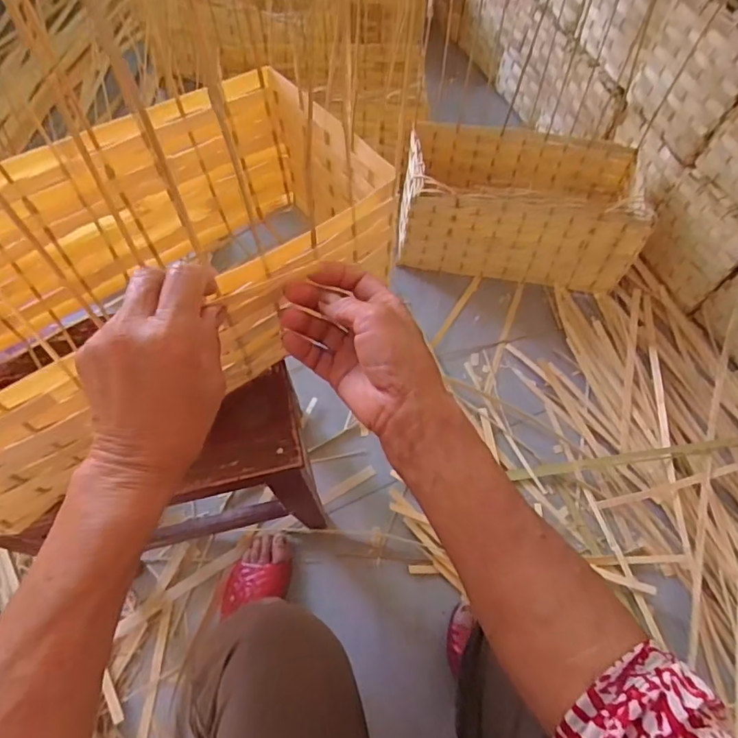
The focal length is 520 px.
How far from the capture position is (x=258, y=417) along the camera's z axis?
52.4 centimetres

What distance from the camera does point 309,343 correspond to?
40.4 centimetres

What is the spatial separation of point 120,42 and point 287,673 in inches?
56.85

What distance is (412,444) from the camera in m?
0.327

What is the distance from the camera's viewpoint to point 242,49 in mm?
1082

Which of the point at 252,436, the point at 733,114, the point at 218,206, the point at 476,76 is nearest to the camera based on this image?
the point at 252,436

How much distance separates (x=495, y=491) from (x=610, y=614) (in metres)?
0.087

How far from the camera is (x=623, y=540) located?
2.758ft

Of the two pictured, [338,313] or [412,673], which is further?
[412,673]

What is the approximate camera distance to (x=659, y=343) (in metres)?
0.975

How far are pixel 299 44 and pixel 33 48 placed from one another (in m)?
0.794

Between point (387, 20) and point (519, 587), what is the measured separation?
140.7cm

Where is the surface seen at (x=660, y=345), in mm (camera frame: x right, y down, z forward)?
(543, -44, 974)

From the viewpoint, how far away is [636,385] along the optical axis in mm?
944

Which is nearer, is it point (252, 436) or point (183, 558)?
point (252, 436)

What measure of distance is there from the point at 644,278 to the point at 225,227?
848 millimetres

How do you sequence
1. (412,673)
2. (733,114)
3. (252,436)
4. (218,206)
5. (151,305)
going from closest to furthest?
(151,305) < (252,436) < (218,206) < (412,673) < (733,114)

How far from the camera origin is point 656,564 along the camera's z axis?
819mm

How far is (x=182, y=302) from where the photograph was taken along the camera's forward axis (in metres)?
0.297

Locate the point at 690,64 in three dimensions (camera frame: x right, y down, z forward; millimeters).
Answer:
(544, -516, 883)

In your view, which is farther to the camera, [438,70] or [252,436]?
[438,70]

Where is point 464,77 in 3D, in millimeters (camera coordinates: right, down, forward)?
(257, -785, 1404)

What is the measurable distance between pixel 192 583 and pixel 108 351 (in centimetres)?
62.7
